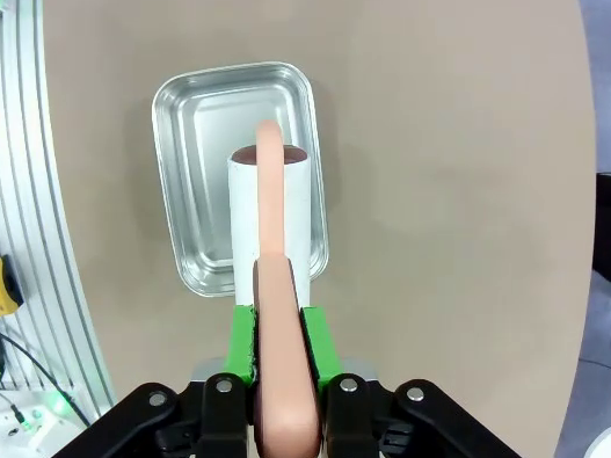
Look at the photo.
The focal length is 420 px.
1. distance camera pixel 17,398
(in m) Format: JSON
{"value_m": 0.54}
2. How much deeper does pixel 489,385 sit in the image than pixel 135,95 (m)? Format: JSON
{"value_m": 0.12}
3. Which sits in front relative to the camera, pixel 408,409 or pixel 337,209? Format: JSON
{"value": "pixel 408,409"}
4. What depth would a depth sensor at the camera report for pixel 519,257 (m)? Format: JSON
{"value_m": 0.44}
